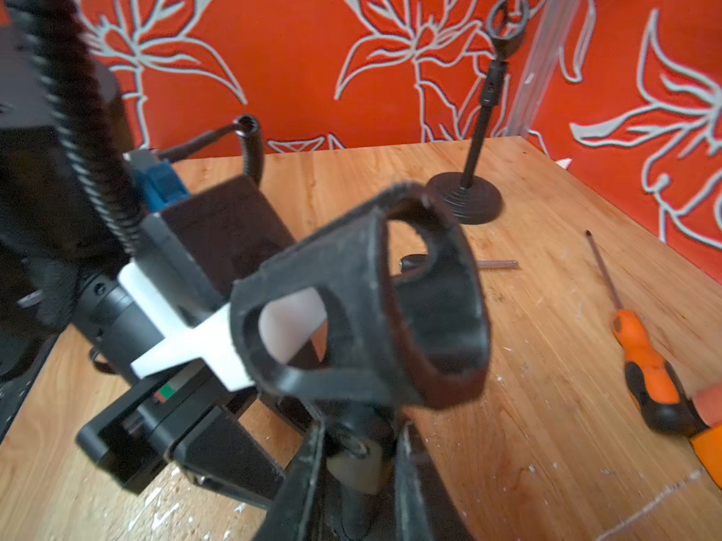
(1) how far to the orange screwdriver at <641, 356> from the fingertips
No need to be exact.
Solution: 29 centimetres
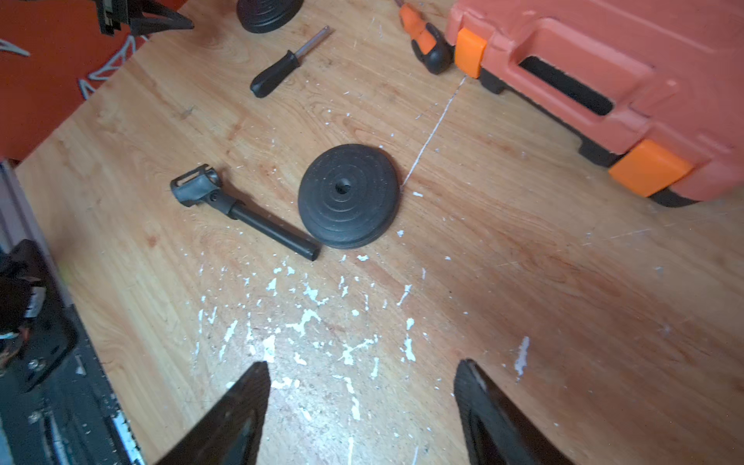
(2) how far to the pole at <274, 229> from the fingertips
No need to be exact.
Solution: 21 centimetres
